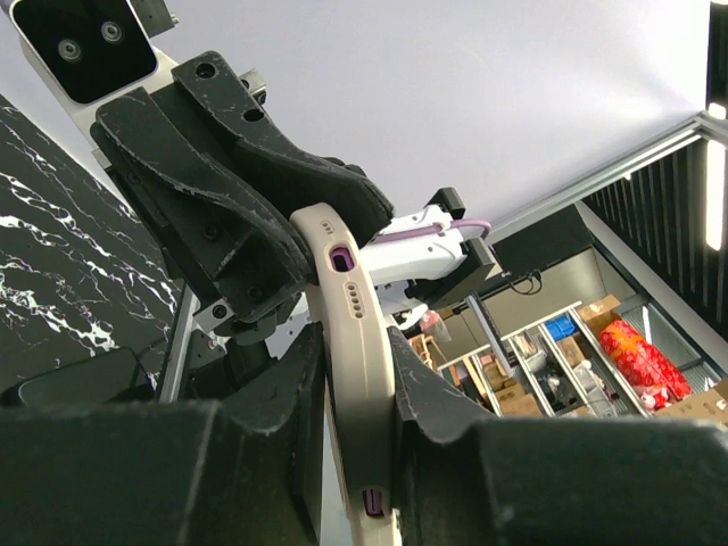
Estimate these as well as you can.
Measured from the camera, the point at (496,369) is 413 centimeters away.
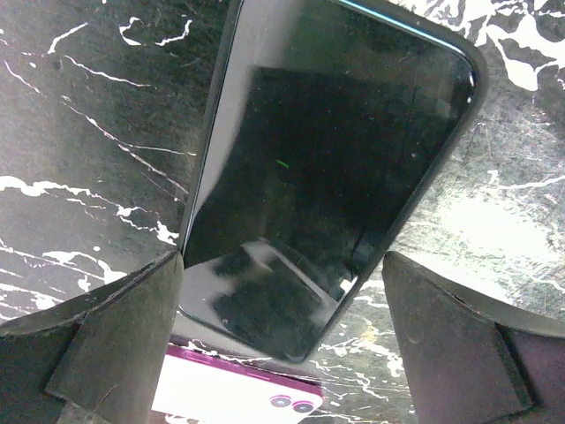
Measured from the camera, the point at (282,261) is 15 centimeters away.
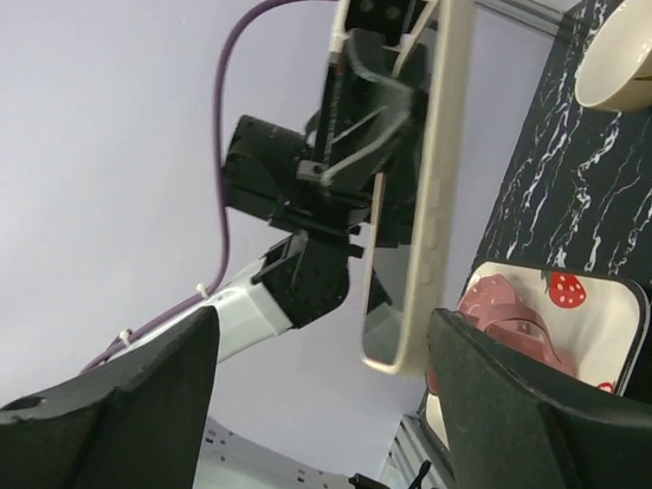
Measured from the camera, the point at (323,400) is 82 centimeters away.
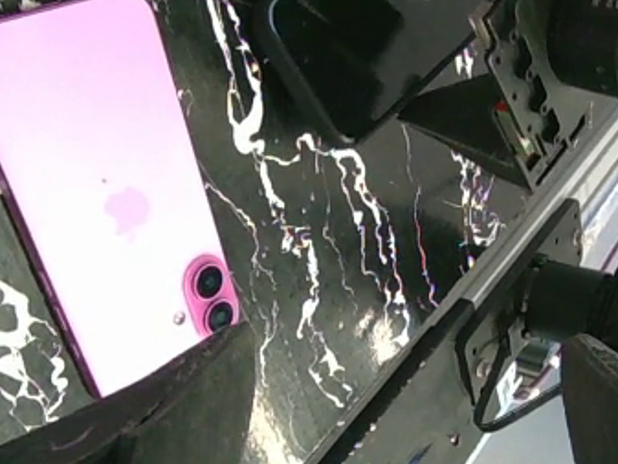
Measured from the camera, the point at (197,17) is 29 centimeters away.
